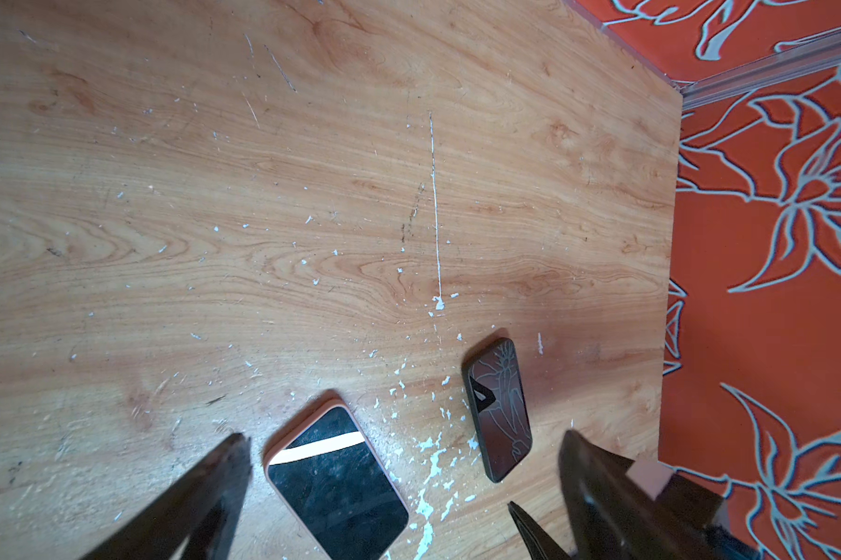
If this image is rotated 90 degrees clockwise, would the dark-cased phone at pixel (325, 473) end up below or above the gripper? above
To nudge the dark-cased phone with the gripper, which way should the gripper head, left or right, from the camera's view? left
